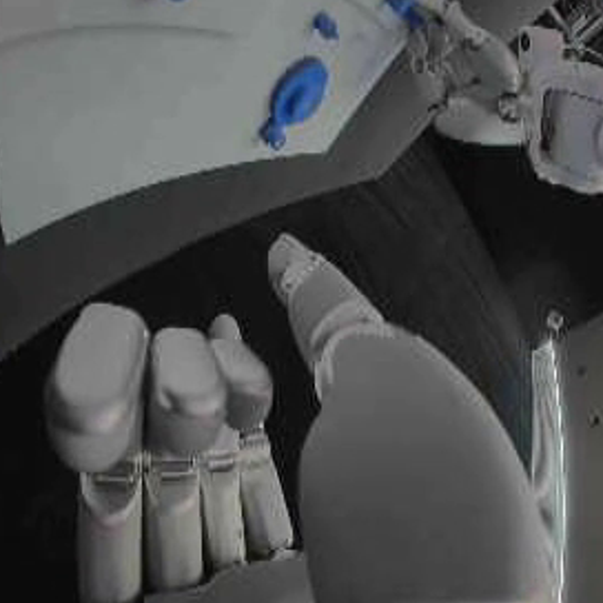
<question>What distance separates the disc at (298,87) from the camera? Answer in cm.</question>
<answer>25.3 centimeters</answer>
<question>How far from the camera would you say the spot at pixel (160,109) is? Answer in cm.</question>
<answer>18.2 centimeters</answer>
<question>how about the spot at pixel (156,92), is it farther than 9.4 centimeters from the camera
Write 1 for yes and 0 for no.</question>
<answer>1</answer>
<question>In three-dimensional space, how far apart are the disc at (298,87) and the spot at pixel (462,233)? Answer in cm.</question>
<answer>202.6 centimeters</answer>
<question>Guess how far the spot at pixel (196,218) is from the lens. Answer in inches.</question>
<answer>13.6 inches</answer>
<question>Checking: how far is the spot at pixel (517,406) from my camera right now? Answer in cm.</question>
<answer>161.1 centimeters</answer>
